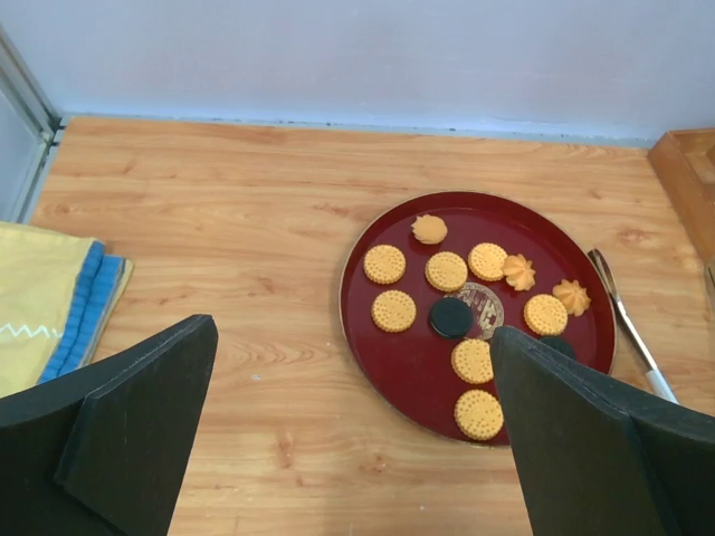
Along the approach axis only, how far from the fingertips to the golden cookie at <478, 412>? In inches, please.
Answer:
about 4.7 inches
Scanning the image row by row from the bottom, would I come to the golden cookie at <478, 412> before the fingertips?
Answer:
yes
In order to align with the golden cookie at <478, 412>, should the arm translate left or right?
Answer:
right
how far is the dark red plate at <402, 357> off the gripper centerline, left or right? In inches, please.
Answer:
1.9 inches to the right
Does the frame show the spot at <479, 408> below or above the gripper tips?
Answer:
below
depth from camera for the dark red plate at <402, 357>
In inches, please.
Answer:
about 20.1 inches
